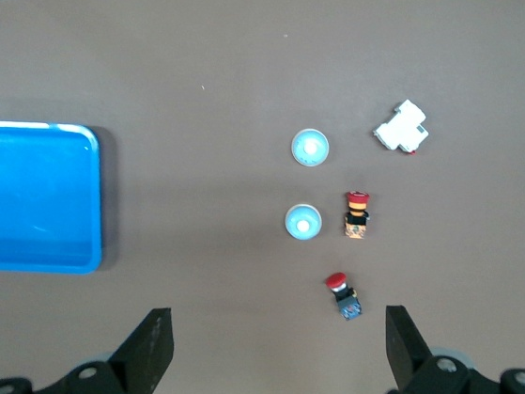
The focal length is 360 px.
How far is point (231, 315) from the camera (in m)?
0.68
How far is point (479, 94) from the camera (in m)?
0.62
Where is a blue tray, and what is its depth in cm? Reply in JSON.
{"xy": [49, 161], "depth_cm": 64.6}
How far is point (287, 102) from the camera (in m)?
0.63
